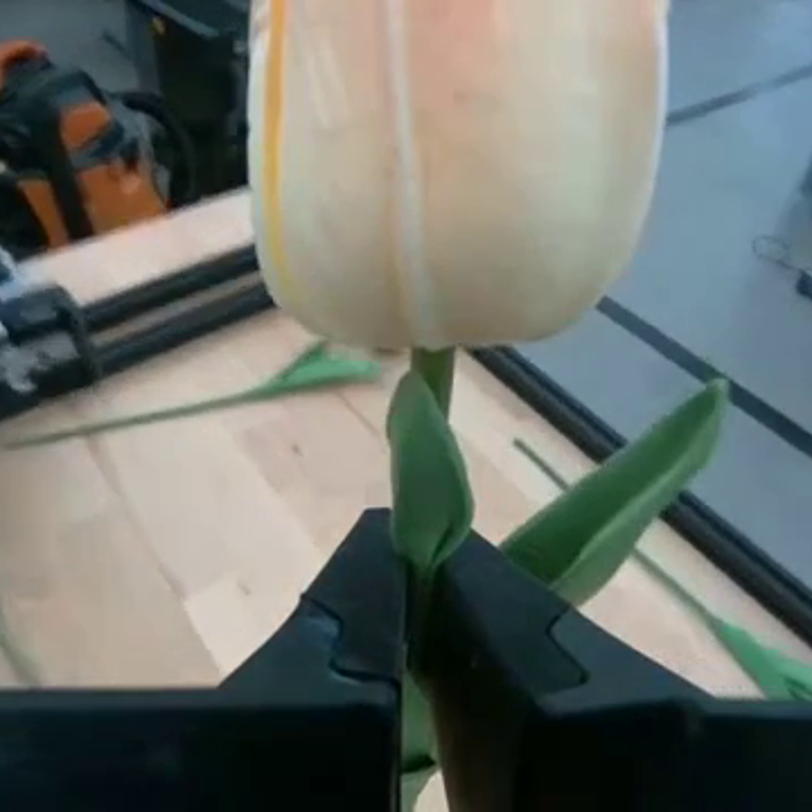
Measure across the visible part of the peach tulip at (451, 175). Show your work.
Real size ≈ 4.8 cm
Endpoints: (249, 175), (655, 175)
Size in pixels = 655 − 249 = 406 px
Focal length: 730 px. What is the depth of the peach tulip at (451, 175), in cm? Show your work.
Depth = focal length × real size / size in pixels = 730 × 4.8 / 406 = 8.6 cm
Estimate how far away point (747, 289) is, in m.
2.078
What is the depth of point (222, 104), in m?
2.069
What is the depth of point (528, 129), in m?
0.079
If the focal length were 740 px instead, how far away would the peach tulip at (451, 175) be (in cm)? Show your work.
Depth = focal length × real size / size in pixels = 740 × 4.8 / 406 = 8.7 cm
